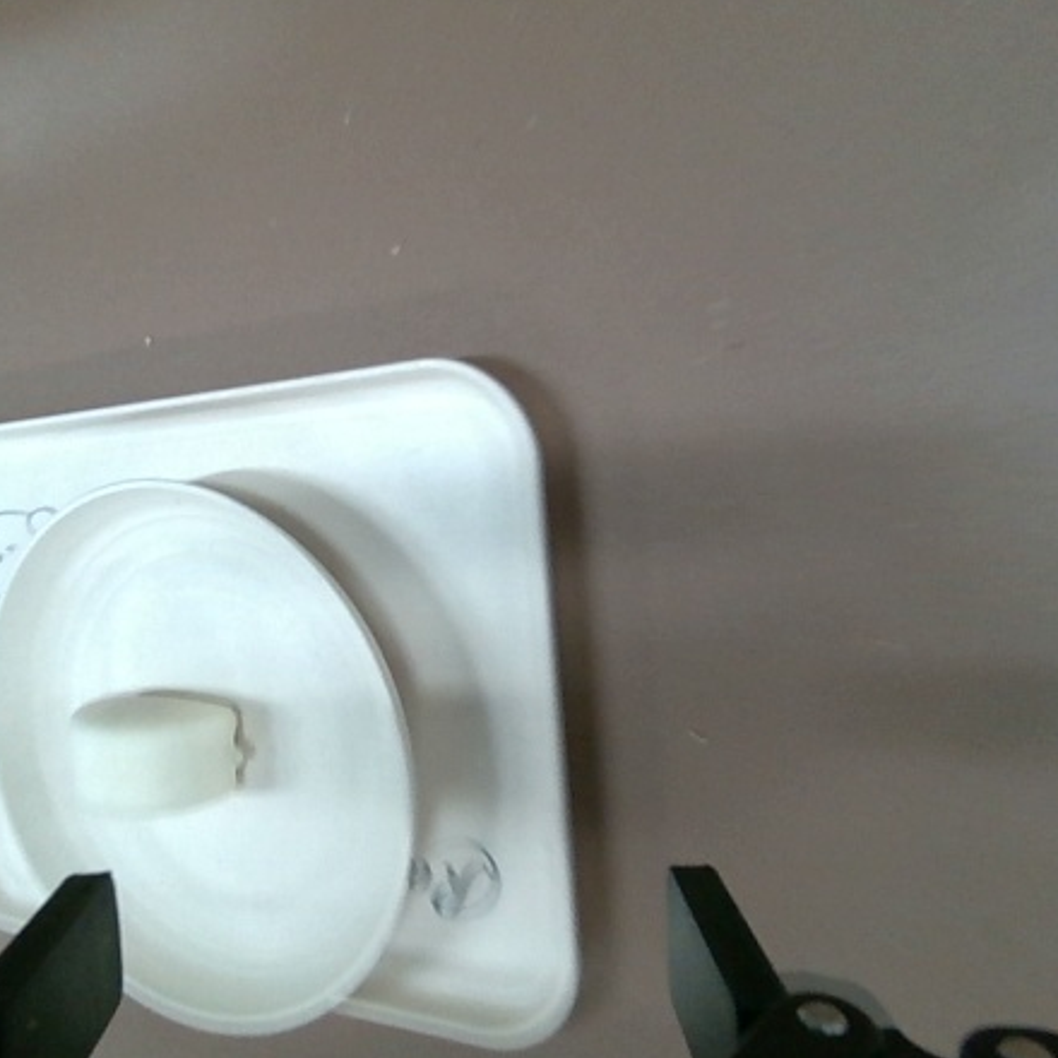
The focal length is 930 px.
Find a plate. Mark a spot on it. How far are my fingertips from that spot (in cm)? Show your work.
Where the fingertips would meet: pixel (394, 886), depth ≈ 16.4 cm
Plate: pixel (157, 590), depth ≈ 36.4 cm
Forward = object depth - fingertip depth = 36.4 - 16.4 = 20.0 cm
Right of the fingertips ≈ -10.6 cm
Down from the fingertips ≈ -4.3 cm
Distance = sqrt(forward^2 + right^2 + down^2) = sqrt(20.0^2 + (-10.6)^2 + (-4.3)^2) = 23.0 cm
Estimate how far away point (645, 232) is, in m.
0.267
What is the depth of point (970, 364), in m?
0.233
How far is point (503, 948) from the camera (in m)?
0.309
